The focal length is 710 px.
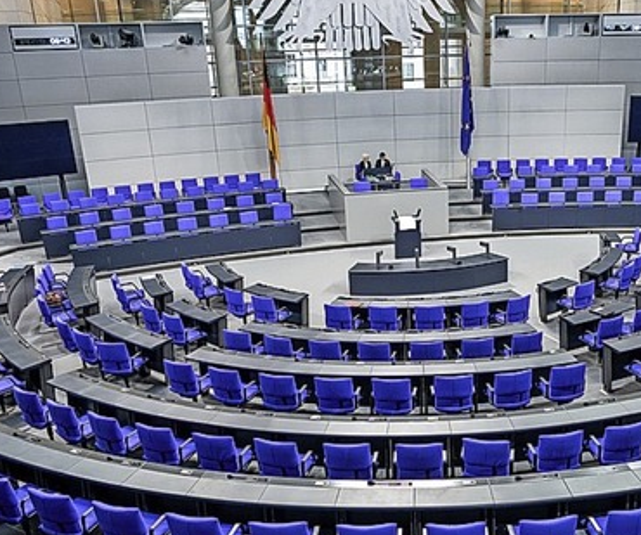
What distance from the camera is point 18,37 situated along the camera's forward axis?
886 inches

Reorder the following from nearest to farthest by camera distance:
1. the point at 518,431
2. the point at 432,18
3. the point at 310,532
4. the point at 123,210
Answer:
the point at 310,532, the point at 518,431, the point at 123,210, the point at 432,18

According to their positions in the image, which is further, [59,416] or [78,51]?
[78,51]

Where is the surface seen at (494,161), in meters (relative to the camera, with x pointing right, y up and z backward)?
(5.89, 3.55, -23.52)

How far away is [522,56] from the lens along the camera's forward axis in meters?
23.8

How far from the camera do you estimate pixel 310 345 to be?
10645mm

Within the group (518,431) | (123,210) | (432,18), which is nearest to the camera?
(518,431)

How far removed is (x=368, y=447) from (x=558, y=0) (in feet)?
80.1

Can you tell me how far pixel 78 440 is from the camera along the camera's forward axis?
29.0 feet

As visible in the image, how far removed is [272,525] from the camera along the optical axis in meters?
5.97

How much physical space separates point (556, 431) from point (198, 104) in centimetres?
1772

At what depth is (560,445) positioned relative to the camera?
7.19 meters

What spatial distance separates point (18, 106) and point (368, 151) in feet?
35.7

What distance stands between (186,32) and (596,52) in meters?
13.7

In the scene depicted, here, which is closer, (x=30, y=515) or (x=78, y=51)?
(x=30, y=515)

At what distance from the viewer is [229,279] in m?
14.3

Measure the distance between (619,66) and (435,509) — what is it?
22228 mm

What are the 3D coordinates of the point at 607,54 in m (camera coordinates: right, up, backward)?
(9.93, 7.37, -23.93)

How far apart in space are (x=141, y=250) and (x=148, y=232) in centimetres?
79

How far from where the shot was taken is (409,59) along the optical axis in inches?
982

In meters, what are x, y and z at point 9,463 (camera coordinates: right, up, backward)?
(-3.34, -2.13, -7.90)

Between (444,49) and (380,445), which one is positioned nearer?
(380,445)

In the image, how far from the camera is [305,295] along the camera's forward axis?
513 inches
